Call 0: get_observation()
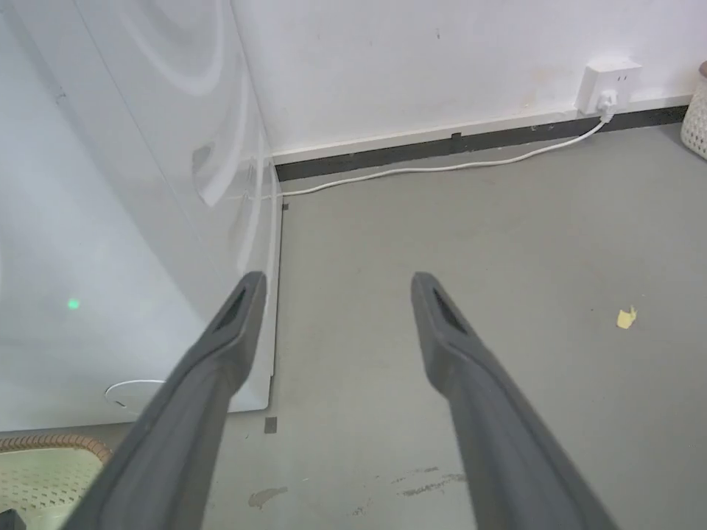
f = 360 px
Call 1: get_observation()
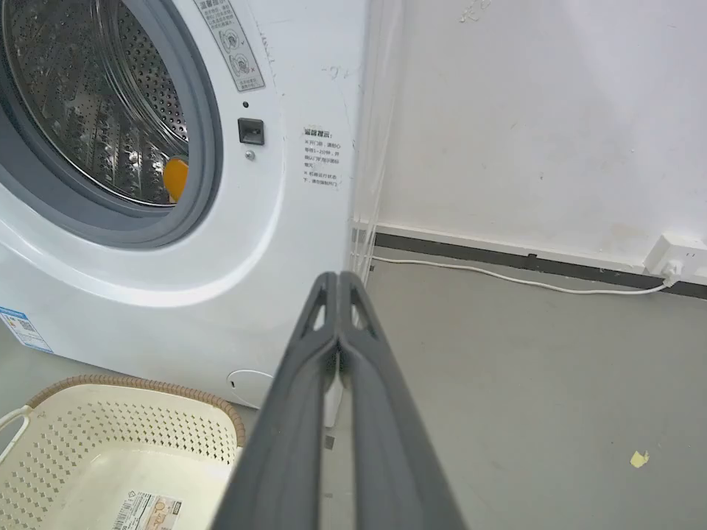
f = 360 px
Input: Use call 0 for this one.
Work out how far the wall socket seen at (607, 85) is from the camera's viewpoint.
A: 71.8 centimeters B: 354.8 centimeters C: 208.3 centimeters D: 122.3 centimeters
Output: A
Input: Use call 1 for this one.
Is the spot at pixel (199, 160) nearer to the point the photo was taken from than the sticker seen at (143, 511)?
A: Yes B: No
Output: A
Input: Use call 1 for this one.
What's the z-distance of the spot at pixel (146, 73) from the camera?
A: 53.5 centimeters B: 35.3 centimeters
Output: A
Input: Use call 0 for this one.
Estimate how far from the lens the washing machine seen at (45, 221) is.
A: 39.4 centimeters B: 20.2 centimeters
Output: B
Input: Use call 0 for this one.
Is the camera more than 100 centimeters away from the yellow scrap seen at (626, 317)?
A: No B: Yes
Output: A
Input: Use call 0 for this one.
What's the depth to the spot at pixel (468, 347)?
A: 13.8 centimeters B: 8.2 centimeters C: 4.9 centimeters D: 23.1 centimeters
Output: B
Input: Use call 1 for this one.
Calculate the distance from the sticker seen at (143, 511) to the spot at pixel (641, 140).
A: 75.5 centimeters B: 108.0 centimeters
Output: B
